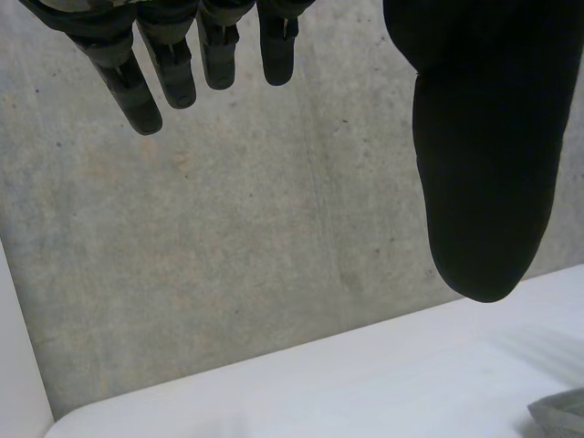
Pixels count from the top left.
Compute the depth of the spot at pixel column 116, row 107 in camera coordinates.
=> 63.0 cm.
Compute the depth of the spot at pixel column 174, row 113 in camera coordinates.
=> 65.0 cm.
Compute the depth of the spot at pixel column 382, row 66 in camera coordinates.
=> 72.1 cm.
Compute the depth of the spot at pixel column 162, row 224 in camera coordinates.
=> 66.0 cm.
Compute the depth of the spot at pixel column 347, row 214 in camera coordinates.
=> 73.1 cm.
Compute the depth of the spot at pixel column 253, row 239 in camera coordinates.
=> 69.6 cm.
